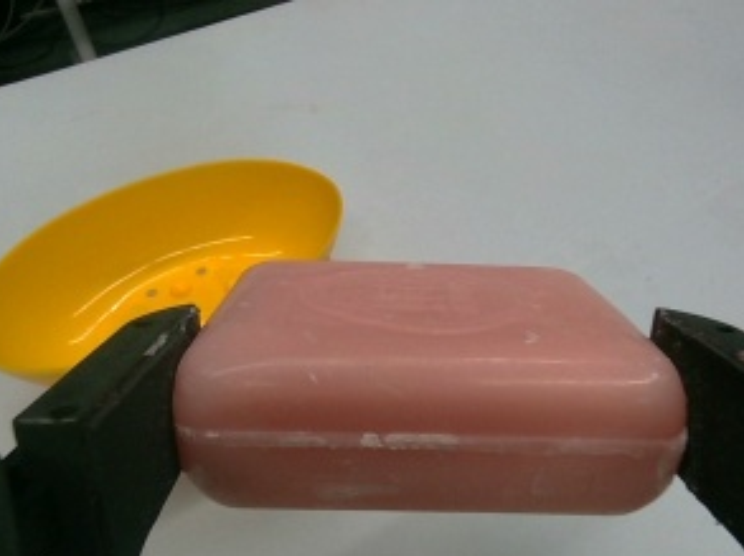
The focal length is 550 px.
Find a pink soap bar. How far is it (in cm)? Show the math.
Pixel: (397, 387)
Edges: (179, 382), (682, 391)
Size in the image = √((682 − 179)² + (391 − 382)²) = 503 px
Physical size ≈ 7.1 cm
Depth = focal length × physical size / size in the image = 550 × 7.1 / 503 = 7.8 cm
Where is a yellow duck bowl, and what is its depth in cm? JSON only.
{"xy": [148, 250], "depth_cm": 21.0}
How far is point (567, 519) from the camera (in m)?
0.189
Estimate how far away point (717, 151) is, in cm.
31.0
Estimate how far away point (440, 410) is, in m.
0.075
